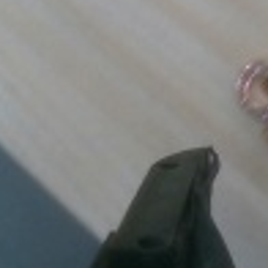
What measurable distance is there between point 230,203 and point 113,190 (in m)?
0.03

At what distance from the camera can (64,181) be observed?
14.6 cm

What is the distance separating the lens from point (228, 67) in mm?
125

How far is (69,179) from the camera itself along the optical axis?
146mm

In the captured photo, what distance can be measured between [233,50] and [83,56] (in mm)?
35

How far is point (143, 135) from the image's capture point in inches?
5.38

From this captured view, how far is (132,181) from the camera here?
0.459ft

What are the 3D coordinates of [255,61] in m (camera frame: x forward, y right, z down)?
(0.122, 0.025, -0.015)

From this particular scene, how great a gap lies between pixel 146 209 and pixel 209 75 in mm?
54

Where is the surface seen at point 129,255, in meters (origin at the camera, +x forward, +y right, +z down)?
(0.071, 0.000, 0.014)

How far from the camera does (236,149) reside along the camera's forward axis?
128 millimetres

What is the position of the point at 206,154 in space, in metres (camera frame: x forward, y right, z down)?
(0.096, 0.012, 0.003)

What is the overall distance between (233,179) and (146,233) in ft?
0.20

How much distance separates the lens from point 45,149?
147 millimetres

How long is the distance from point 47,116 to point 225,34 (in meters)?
0.05

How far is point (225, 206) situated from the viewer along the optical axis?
0.13m

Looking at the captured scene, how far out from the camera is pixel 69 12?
0.14 metres
